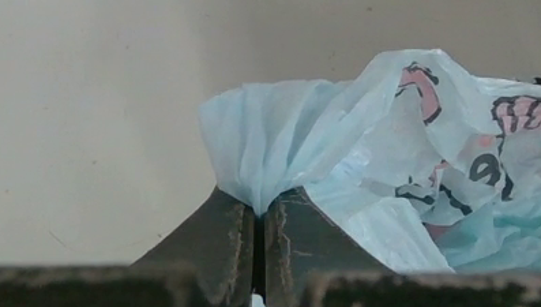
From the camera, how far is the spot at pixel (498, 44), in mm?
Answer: The depth is 482 mm.
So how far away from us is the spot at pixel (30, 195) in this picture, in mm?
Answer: It's 455 mm away.
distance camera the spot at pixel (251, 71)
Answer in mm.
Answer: I'd estimate 487 mm.
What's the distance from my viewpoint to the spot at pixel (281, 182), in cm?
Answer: 11.8 cm from the camera.
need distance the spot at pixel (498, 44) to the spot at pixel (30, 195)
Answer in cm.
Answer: Best guess: 39.5 cm.
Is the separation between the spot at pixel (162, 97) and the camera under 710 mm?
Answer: Yes.
